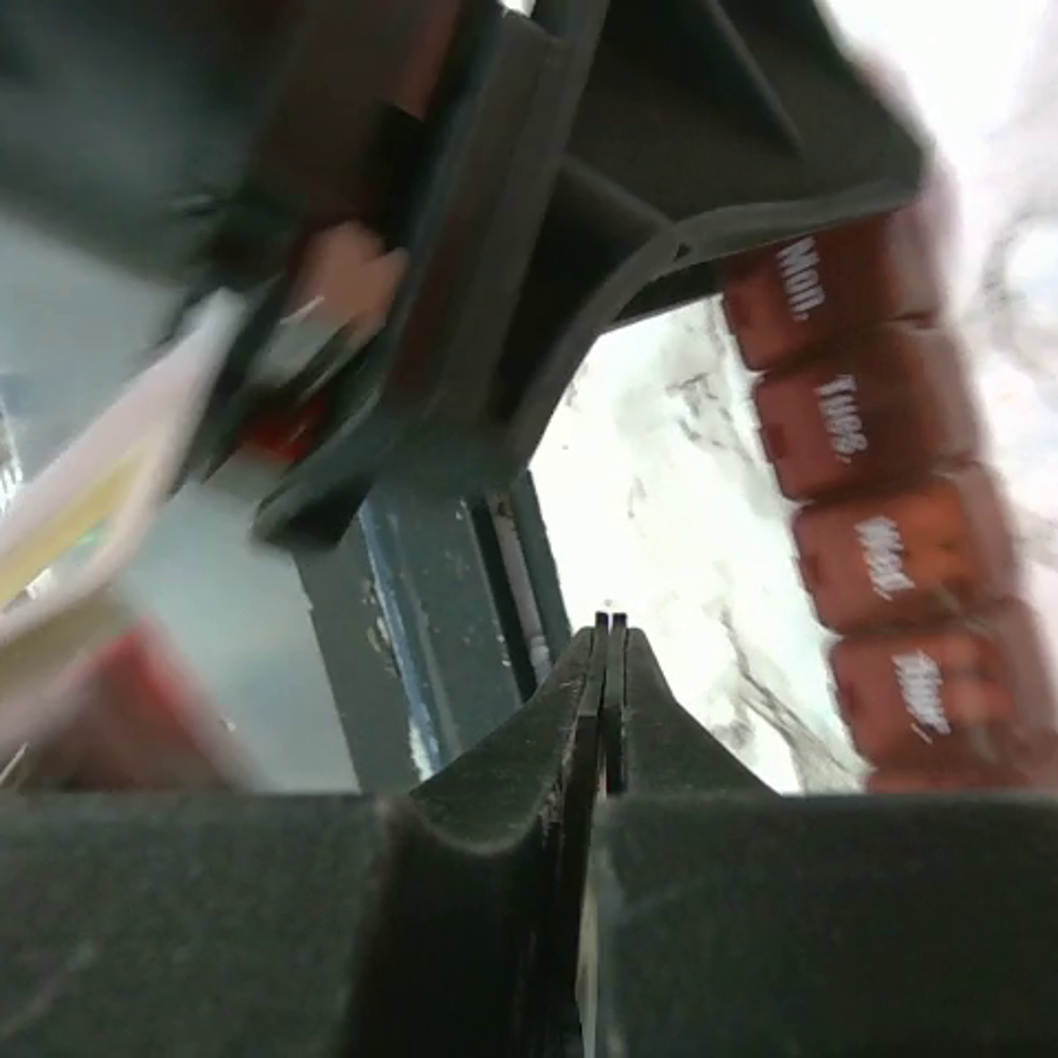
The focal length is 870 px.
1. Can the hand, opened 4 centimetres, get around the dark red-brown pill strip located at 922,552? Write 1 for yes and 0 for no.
1
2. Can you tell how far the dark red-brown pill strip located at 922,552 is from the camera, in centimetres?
16.5
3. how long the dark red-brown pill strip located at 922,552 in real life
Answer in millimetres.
41
